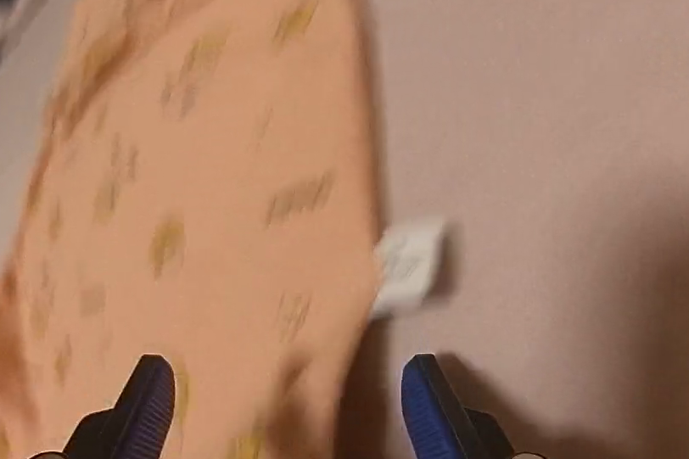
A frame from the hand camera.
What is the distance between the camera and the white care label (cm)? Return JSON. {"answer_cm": 13.0}
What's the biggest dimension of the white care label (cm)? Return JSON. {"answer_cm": 2.5}
